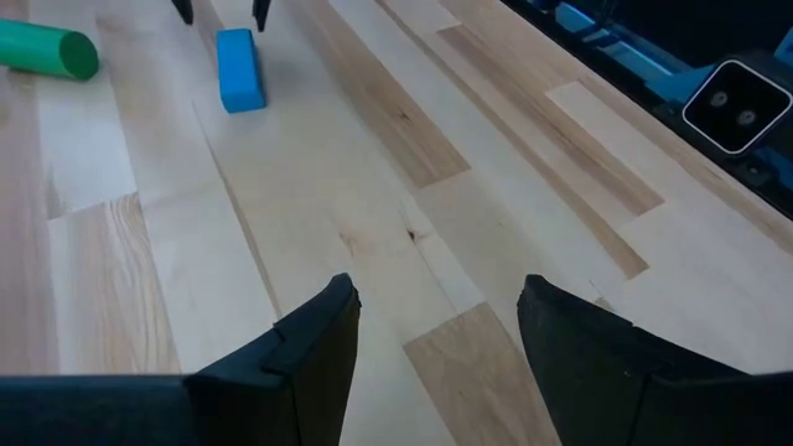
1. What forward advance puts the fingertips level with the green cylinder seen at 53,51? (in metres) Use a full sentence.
The remaining forward travel before the fingers are even with the green cylinder seen at 53,51 is 0.177 metres.
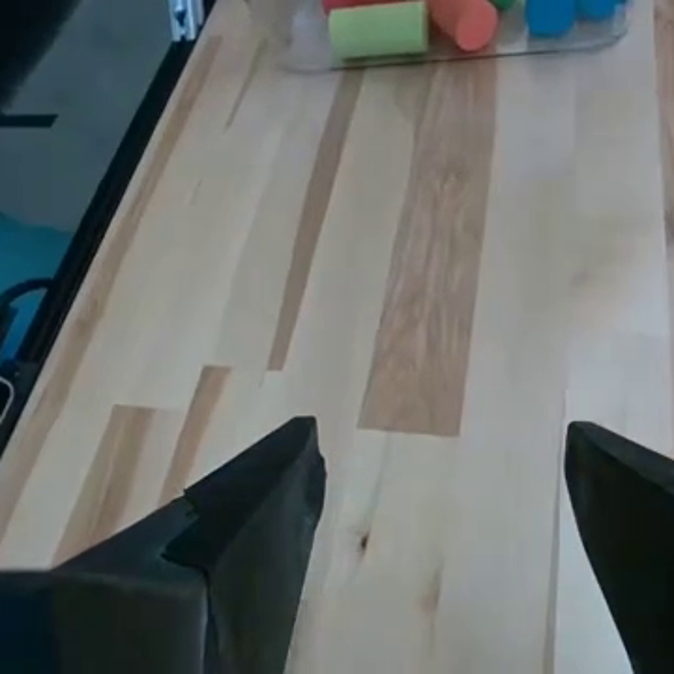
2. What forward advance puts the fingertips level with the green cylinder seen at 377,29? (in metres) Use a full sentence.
The remaining forward travel before the fingers are even with the green cylinder seen at 377,29 is 0.322 metres.
